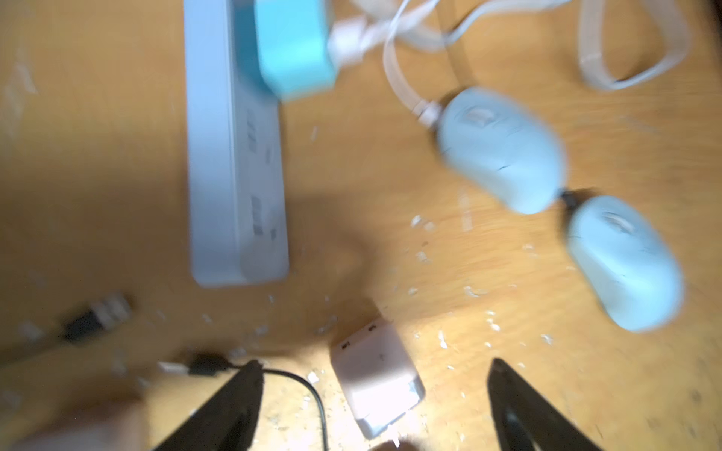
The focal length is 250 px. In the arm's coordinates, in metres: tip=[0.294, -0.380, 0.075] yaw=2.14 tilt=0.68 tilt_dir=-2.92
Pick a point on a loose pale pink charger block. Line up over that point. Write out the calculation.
Loose pale pink charger block: pixel (375, 375)
Where the gripper would land: (342, 332)
Error right in the picture ≈ 0.013 m
Error up in the picture ≈ -0.015 m
Picture right, in the arm's axes = (cos(yaw), sin(yaw)) = (cos(2.14), sin(2.14)) = (-0.539, 0.842)
Picture up, in the arm's axes = (-sin(yaw), cos(yaw)) = (-0.842, -0.539)
Move = error right * picture right + error up * picture up = 0.013 * (-0.539, 0.842) + (-0.015) * (-0.842, -0.539) = (0.006, 0.019) m
Target = tip + move = (0.294, -0.380) + (0.006, 0.019) = (0.300, -0.361) m
Length of the move = sqrt(0.006^2 + 0.019^2) = 0.01992 m
Lined up before moving (within 0.02 m)? 0.01992 < 0.02, so yes
